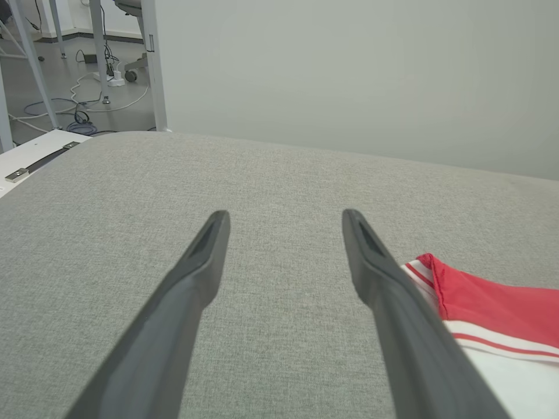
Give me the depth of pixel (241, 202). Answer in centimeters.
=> 31.3 cm, roughly.
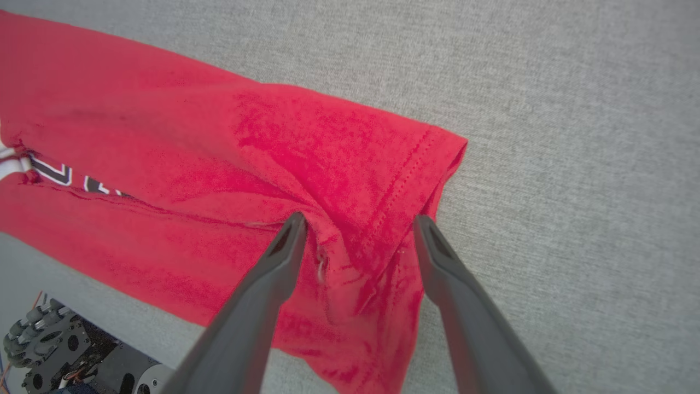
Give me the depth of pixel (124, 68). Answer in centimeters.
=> 16.6 cm, roughly.
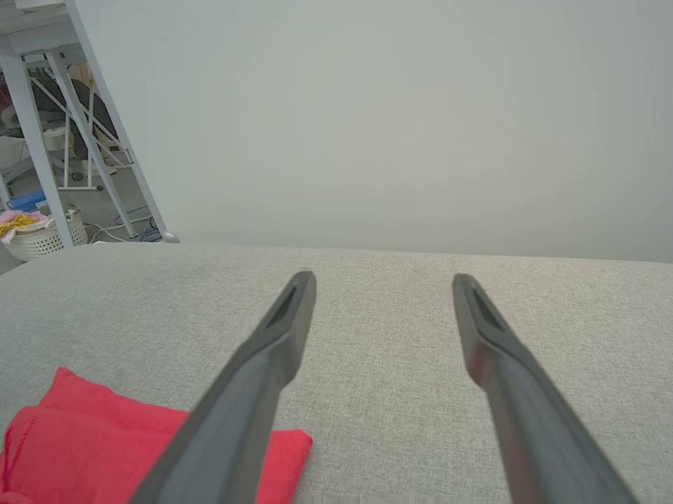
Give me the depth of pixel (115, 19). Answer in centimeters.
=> 64.7 cm, roughly.
